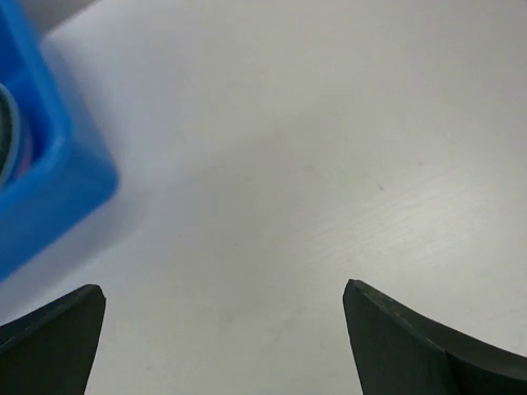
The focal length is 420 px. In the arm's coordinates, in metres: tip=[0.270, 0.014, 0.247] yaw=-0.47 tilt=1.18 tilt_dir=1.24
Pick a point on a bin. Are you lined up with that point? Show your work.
Bin: pixel (2, 235)
Spot straight below the gripper: (323, 329)
Error right in the picture ≈ -0.277 m
Error up in the picture ≈ 0.090 m
Picture right, in the arm's axes = (cos(yaw), sin(yaw)) = (cos(-0.47), sin(-0.47)) = (0.892, -0.453)
Picture up, in the arm's axes = (-sin(yaw), cos(yaw)) = (0.453, 0.892)
Move = error right × picture right + error up × picture up = -0.277 × (0.892, -0.453) + 0.090 × (0.453, 0.892) = (-0.206, 0.206) m
New position = tip + move = (0.270, 0.014) + (-0.206, 0.206) = (0.064, 0.220) m
Distance to move = √((-0.206)² + 0.206²) = 0.291 m
Lined up (within 0.02 m)? 0.291 ≥ 0.02, so no
